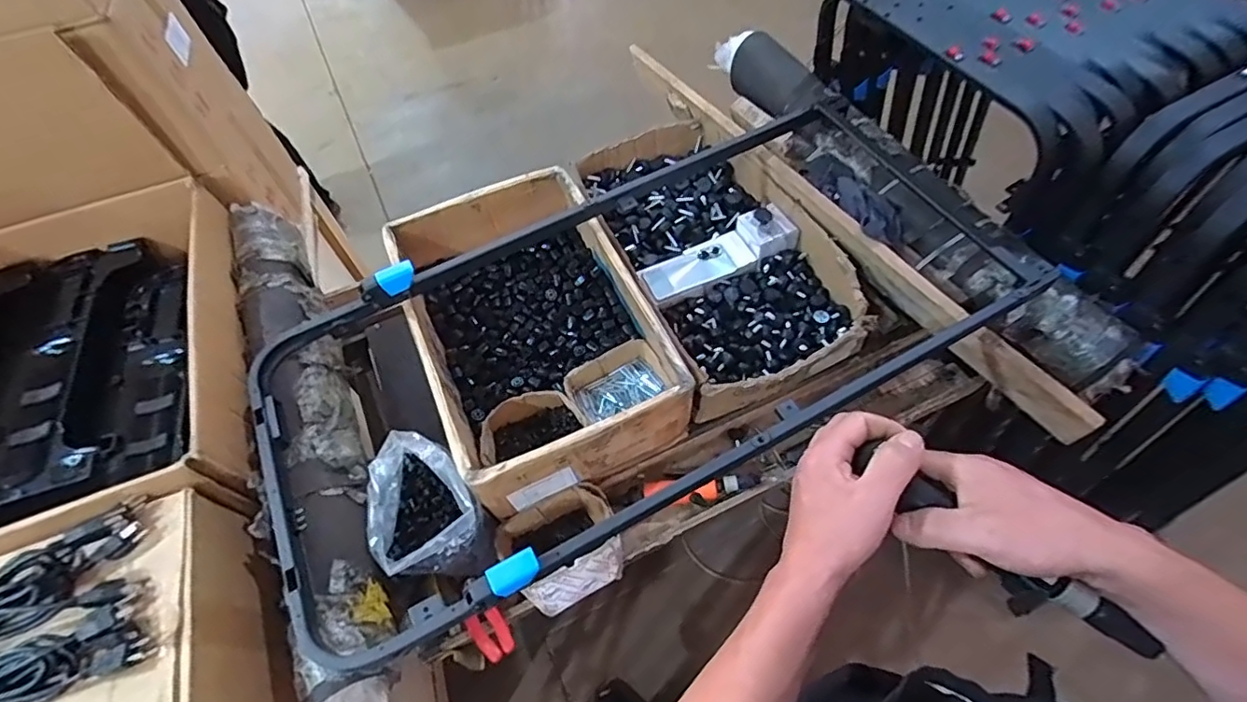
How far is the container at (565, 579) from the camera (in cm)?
85.7
